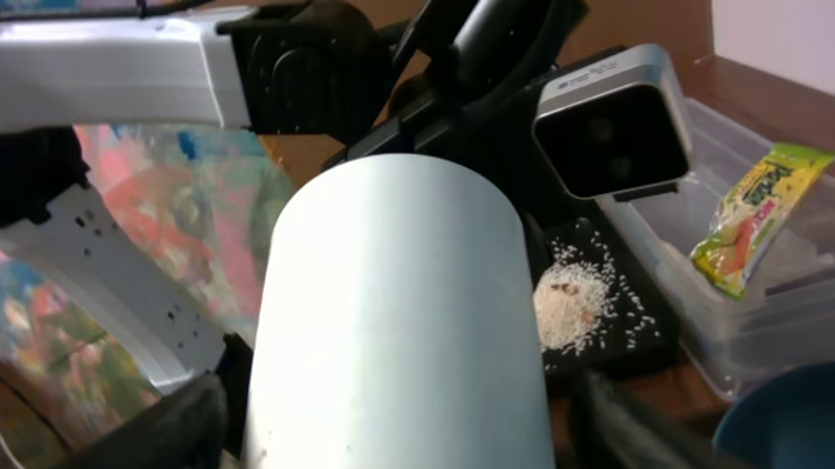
State the lateral offset of the snack wrapper with respect to the gripper tips. I need it in metres. Leave out the unit. Use signs: + is left.
=> -0.305
Checking: how far is the snack wrapper from my camera right now (metres)? Leave out the unit.
=> 0.370
